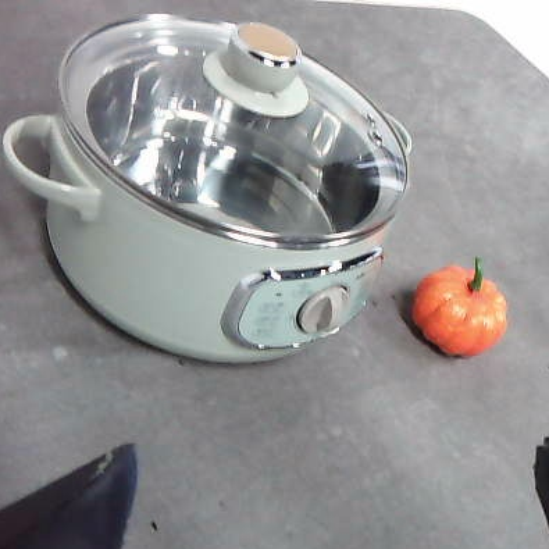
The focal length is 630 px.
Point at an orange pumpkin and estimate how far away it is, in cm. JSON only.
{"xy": [459, 312], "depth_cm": 52.9}
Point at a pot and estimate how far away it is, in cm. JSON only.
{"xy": [224, 186], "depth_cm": 53.1}
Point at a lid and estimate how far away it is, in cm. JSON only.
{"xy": [261, 107], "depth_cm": 39.3}
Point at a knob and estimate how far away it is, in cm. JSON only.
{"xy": [320, 313], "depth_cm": 41.8}
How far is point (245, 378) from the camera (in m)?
0.468
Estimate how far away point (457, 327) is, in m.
0.529
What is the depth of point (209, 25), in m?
0.483
